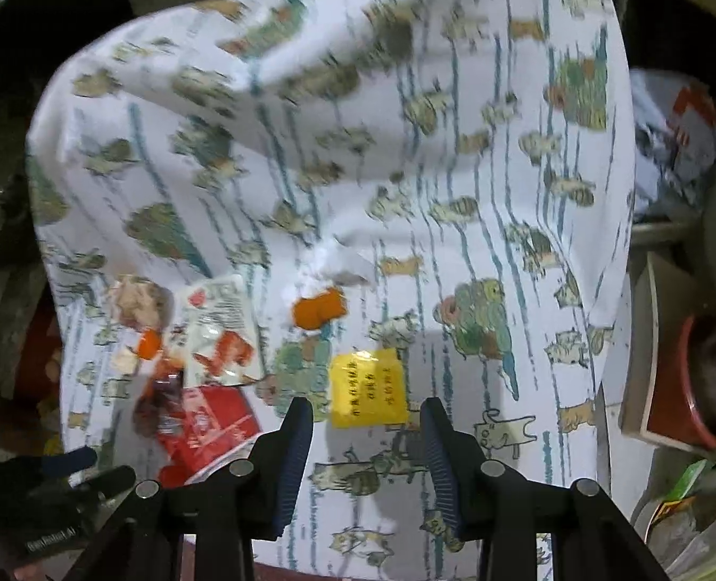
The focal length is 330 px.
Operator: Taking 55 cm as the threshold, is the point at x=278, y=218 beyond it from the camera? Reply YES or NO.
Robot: NO
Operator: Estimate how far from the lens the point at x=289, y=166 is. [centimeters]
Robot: 25.4
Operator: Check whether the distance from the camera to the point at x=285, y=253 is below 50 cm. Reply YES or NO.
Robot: YES
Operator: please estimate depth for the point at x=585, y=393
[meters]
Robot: 0.213
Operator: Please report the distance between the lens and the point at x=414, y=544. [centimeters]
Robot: 17.9
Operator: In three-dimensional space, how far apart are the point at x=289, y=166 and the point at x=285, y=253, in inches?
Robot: 3.6
